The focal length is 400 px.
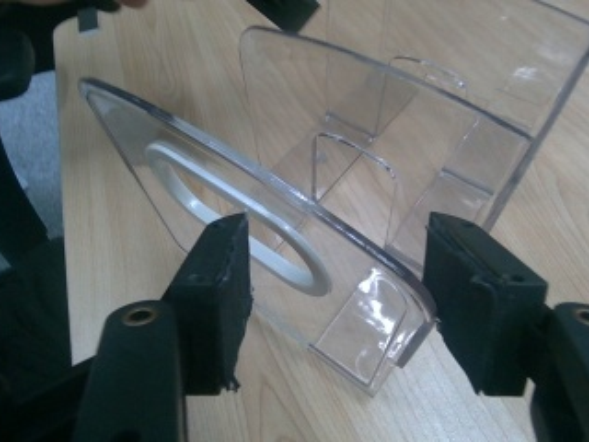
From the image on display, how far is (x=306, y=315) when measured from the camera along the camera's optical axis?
0.233m

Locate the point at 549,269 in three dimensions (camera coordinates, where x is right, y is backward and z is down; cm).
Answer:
(15.4, -23.7, 2.9)

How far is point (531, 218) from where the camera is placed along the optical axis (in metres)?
0.258

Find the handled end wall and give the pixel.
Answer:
[254, 229]

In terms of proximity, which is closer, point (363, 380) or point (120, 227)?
point (363, 380)

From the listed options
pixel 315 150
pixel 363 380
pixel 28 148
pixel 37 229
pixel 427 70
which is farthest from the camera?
pixel 28 148

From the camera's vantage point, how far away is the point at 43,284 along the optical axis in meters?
0.355

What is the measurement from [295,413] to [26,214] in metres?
0.428

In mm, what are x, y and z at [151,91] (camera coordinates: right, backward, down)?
(-128, -362, -117)

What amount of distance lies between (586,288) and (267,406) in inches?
7.66

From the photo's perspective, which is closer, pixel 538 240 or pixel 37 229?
pixel 538 240

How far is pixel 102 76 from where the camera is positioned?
1.249ft

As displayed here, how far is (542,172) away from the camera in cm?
27.7

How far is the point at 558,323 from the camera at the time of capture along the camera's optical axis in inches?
2.50

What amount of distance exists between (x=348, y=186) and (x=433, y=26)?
22.0 cm

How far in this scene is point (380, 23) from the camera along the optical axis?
1.292 ft

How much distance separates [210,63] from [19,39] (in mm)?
162

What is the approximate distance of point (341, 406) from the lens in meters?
0.205
